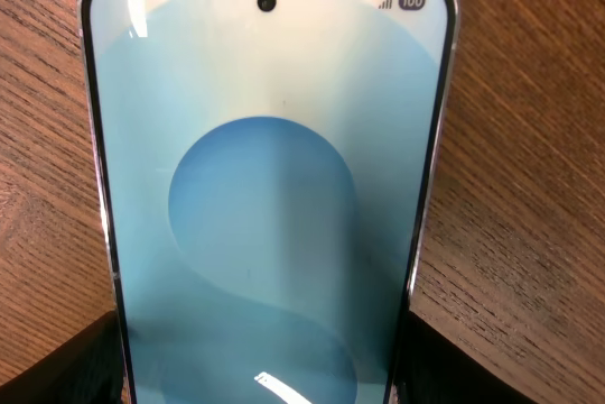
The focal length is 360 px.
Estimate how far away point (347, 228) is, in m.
0.08
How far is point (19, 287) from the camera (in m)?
0.10
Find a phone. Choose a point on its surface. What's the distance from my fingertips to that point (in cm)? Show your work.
Where the fingertips would meet: at (260, 331), depth ~ 9.5 cm
Phone: at (267, 100), depth ~ 7.1 cm
Forward = object depth - fingertip depth = 7.1 - 9.5 = -2.4 cm
Right of the fingertips ~ 0.1 cm
Down from the fingertips ~ -5.4 cm
Distance = sqrt(forward**2 + right**2 + down**2) = sqrt((-2.4)**2 + 0.1**2 + (-5.4)**2) = 5.9 cm
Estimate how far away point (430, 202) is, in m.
0.09
